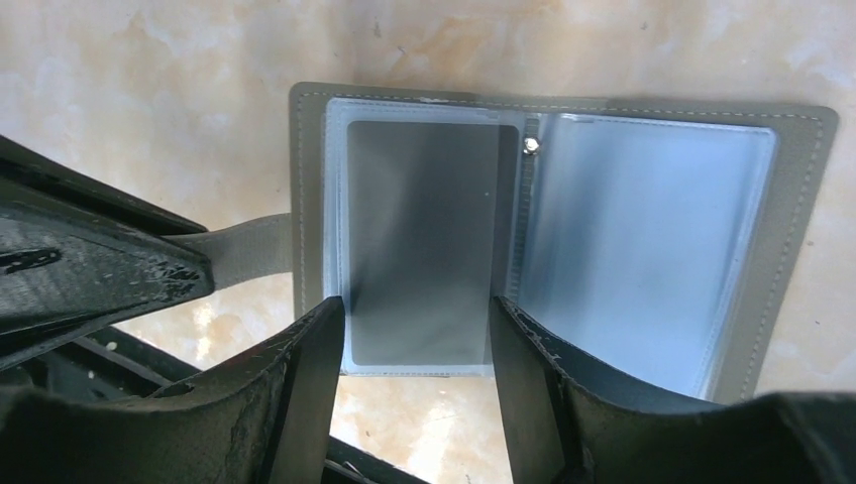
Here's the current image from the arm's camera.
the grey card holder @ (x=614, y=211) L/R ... right
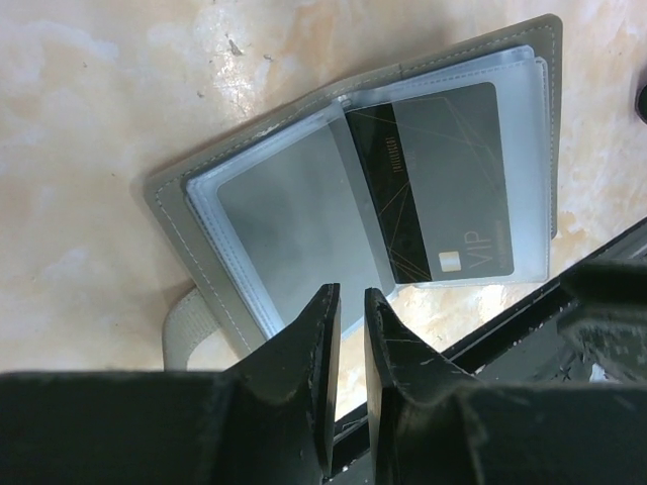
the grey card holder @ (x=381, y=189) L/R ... right
